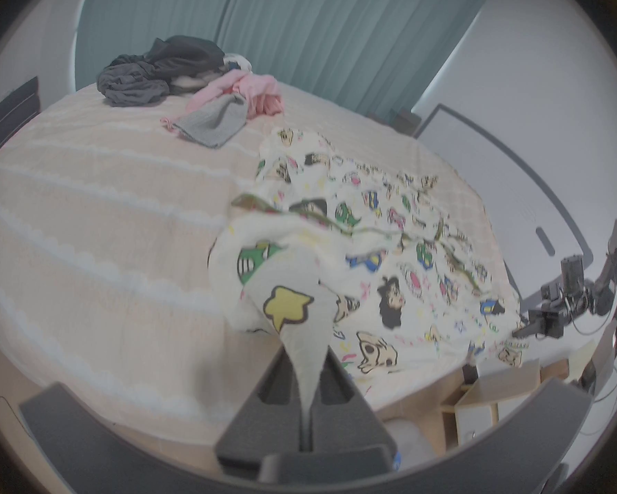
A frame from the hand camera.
* **point (252, 203) distance from viewpoint:** 0.181 metres.
* **point (211, 124) distance from lens:** 0.238 metres.
* **excess range of point (172, 194) relative to point (179, 354):** 0.062 metres.
